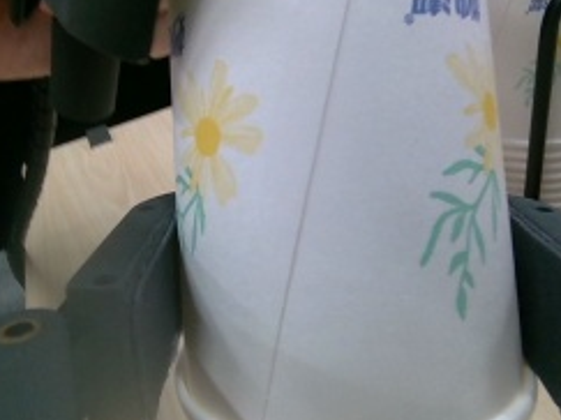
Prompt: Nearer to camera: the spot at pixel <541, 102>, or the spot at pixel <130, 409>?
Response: spot at pixel <130, 409>

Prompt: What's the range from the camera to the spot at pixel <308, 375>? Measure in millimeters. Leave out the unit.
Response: 61

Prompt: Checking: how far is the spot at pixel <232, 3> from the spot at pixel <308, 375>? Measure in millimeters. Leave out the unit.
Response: 46

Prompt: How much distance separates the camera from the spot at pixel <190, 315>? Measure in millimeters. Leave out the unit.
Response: 74

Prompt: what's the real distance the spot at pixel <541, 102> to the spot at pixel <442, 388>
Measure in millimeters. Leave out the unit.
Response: 165

